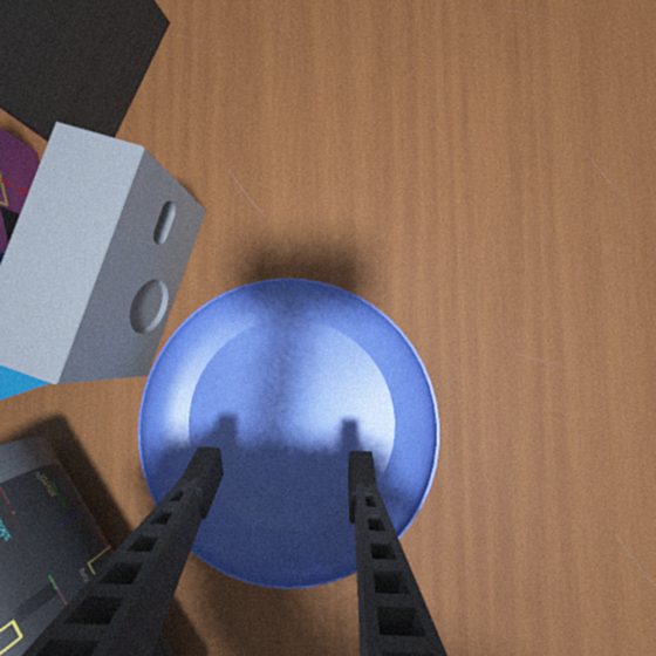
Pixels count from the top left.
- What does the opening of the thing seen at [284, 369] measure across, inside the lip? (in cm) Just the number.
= 14.1
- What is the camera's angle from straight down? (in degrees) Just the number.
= 6
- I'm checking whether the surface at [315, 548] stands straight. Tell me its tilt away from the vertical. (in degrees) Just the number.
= 66
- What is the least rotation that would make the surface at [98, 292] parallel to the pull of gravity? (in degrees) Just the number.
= 0
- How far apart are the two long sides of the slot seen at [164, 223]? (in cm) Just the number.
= 1.0
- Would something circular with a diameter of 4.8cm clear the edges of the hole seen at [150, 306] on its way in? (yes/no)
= No
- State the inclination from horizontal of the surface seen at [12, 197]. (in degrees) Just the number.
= 90
